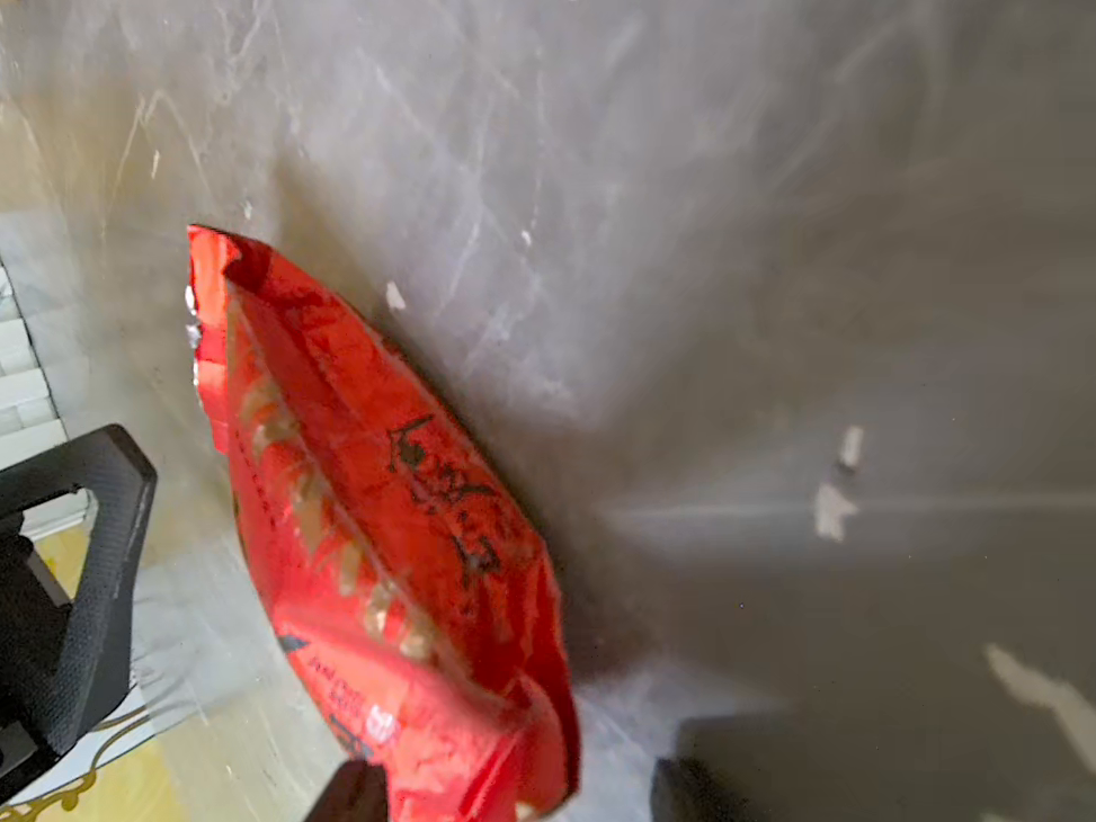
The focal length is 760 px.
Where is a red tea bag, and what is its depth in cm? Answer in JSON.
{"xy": [395, 554], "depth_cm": 9.7}
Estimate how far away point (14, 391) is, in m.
0.509
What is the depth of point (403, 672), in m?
0.092
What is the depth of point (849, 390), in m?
0.067
